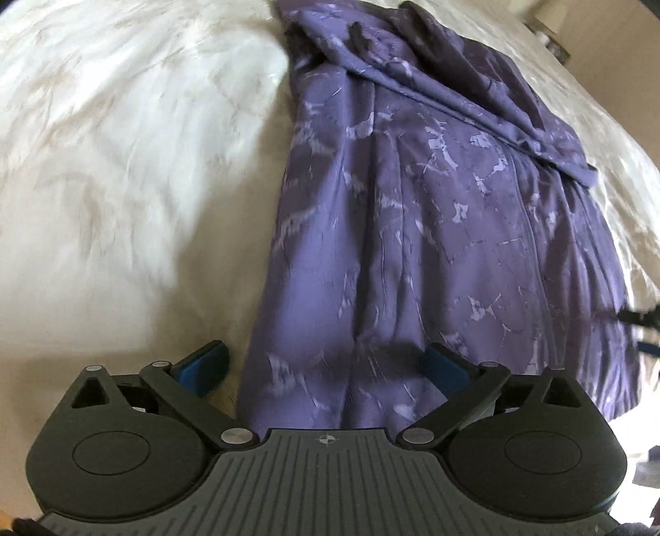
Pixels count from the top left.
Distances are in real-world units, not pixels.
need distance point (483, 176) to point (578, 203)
about 18.2 cm
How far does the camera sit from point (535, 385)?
about 7.3 cm
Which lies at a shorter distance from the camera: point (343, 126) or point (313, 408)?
point (313, 408)
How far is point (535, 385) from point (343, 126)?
about 16.5 cm
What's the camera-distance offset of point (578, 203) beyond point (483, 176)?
about 5.6 cm
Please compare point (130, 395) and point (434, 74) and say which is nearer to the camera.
point (130, 395)
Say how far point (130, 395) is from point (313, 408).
about 6.8 cm
